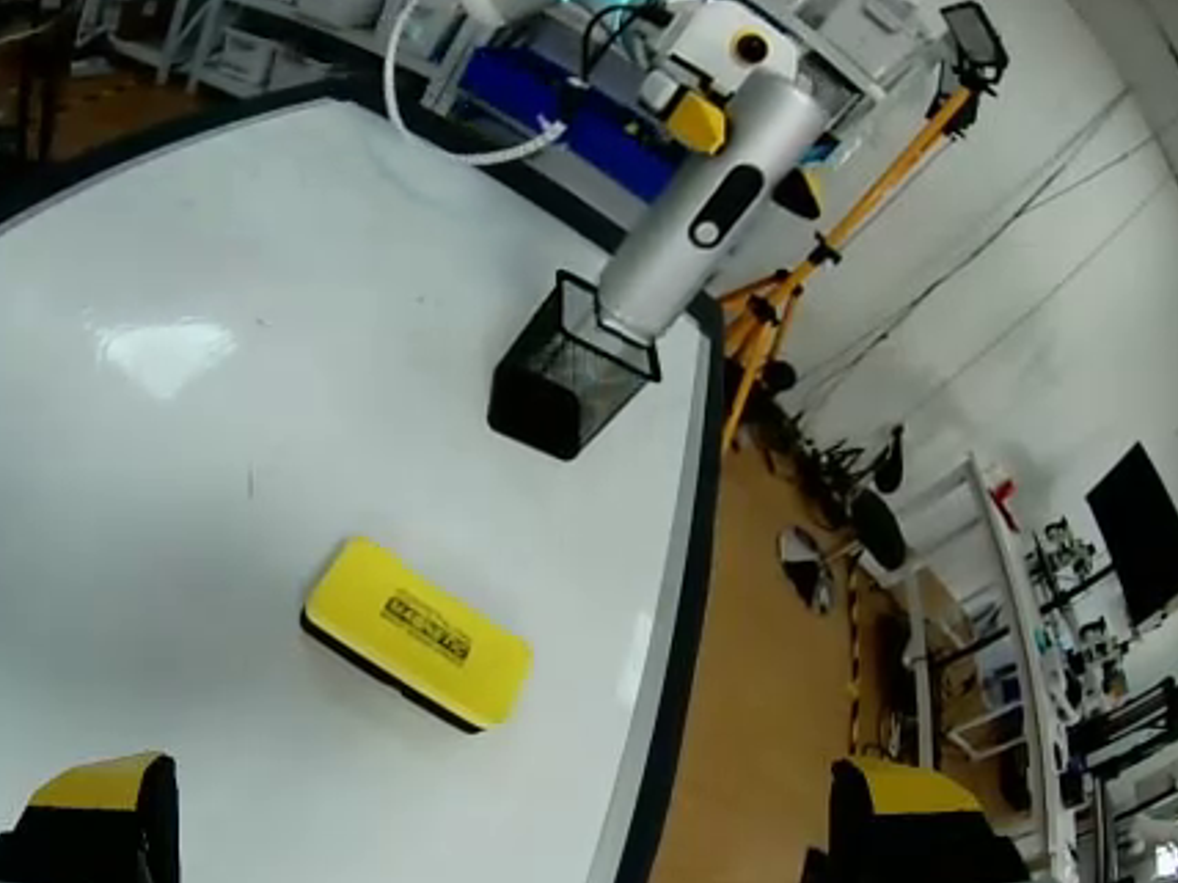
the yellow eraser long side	0.107 m.
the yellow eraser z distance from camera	0.264 m.
